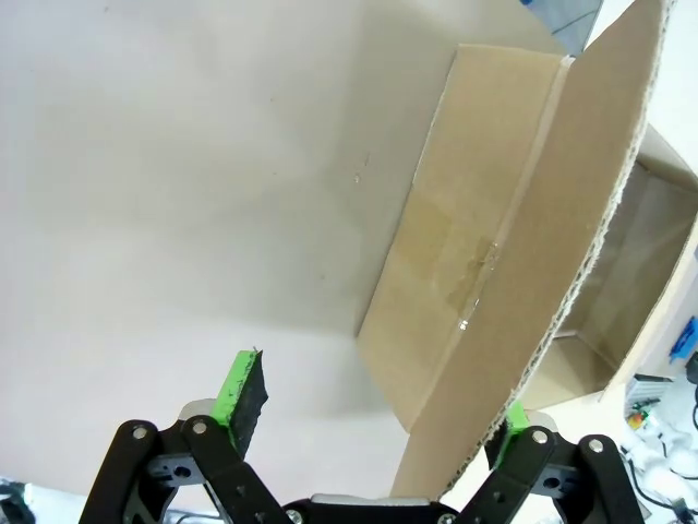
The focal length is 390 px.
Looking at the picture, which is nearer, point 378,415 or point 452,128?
point 452,128

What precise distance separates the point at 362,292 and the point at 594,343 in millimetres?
288

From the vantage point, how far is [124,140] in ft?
0.627

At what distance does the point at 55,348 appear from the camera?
218 mm

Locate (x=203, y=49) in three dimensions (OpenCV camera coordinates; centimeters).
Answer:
(-8.9, -13.4, 18.8)

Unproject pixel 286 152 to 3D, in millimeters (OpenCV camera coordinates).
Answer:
(-45, -82, 237)

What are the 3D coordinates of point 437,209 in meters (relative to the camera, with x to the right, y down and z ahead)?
(0.049, -0.044, 0.232)

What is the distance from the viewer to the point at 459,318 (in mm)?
200

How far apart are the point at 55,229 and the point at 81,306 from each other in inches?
2.16

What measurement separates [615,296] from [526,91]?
317 mm

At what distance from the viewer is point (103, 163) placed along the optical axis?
0.191 metres

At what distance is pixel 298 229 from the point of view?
0.264 meters

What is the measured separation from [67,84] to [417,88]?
22.8 cm

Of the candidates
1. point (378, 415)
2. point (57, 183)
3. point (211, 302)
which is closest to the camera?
point (57, 183)

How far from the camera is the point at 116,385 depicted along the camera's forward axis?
0.250 meters

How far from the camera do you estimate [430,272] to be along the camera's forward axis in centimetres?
23.0

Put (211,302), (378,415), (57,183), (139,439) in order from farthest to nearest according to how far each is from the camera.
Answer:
1. (378,415)
2. (211,302)
3. (57,183)
4. (139,439)

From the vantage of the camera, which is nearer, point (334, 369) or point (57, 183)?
point (57, 183)

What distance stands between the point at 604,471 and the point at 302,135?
0.766 ft

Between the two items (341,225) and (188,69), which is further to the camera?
(341,225)

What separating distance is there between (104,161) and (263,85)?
0.346ft

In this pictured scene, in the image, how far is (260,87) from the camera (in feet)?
0.697

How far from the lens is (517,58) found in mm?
176
